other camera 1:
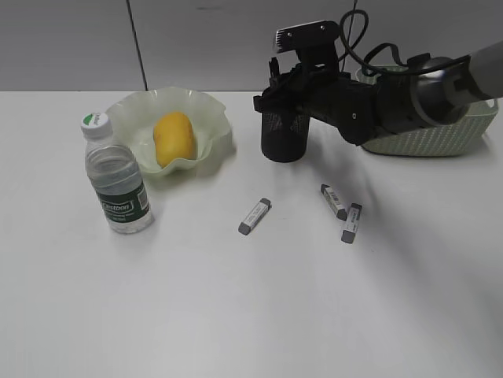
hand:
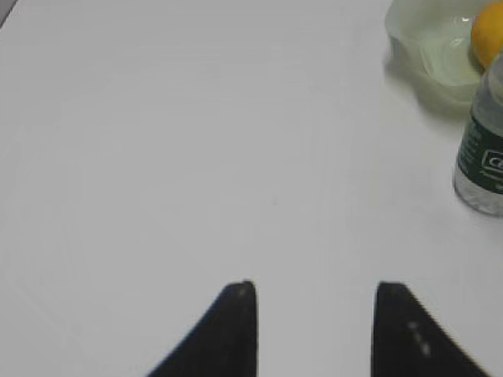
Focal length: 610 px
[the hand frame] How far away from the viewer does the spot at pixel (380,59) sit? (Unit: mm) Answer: 571 mm
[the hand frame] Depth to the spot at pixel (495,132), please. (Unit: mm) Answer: 390 mm
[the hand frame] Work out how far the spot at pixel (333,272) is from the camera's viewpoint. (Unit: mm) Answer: 413 mm
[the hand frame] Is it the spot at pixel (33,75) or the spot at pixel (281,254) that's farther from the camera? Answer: the spot at pixel (33,75)
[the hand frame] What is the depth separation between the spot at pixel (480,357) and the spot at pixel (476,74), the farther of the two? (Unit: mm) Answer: 180 mm
